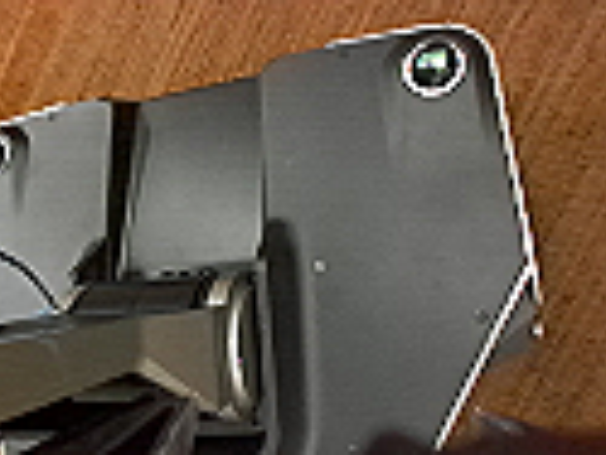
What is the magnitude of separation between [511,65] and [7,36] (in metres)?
0.990

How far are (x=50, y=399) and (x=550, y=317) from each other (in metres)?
0.629

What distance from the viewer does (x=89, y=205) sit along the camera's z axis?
49.8 cm

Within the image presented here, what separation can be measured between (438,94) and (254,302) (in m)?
0.253

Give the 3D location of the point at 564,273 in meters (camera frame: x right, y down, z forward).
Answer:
(0.356, 0.063, 0.632)

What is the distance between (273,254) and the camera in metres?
0.417

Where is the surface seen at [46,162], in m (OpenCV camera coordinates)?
(-0.320, -0.082, 0.521)

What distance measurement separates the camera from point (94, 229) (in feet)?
1.611

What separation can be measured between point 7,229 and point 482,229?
533 mm

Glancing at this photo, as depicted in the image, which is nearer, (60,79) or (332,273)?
(332,273)

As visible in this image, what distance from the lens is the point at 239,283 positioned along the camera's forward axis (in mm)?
350

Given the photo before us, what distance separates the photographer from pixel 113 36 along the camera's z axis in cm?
83.1

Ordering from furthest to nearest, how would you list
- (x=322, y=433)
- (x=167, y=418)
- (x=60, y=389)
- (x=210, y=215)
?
(x=210, y=215)
(x=322, y=433)
(x=60, y=389)
(x=167, y=418)

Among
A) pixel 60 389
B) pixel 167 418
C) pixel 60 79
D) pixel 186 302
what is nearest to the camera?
pixel 167 418

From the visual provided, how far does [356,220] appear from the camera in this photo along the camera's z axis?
0.413 m

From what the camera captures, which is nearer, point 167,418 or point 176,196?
point 167,418

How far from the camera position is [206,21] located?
0.785 m

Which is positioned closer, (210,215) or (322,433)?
(322,433)

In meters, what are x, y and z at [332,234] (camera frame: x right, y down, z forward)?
(0.026, 0.007, 0.414)

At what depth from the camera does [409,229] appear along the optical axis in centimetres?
40.5

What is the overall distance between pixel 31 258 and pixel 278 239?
0.313 m

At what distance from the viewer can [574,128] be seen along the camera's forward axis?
2.116 feet

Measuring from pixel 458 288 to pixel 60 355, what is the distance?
311mm
